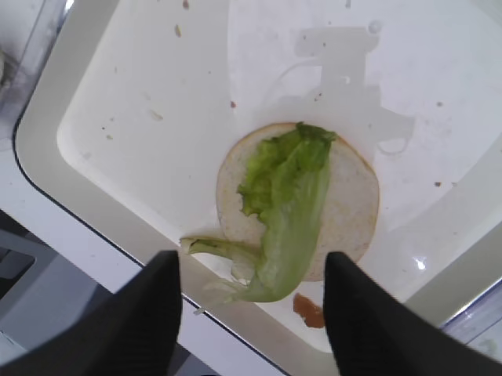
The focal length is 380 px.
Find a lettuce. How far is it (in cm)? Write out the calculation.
Position in the image: (283, 189)
Edges: (240, 185), (316, 246)
Span in pixels = √((316 − 240)² + (246 − 185)²) = 97 px
Actual span ≈ 5.0 cm
Distance from the camera = focal length × actual span / span in pixels = 380 × 5.0 / 97 = 19.6 cm
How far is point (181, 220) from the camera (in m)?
0.24
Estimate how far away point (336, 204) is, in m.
0.21
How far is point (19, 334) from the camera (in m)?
0.42
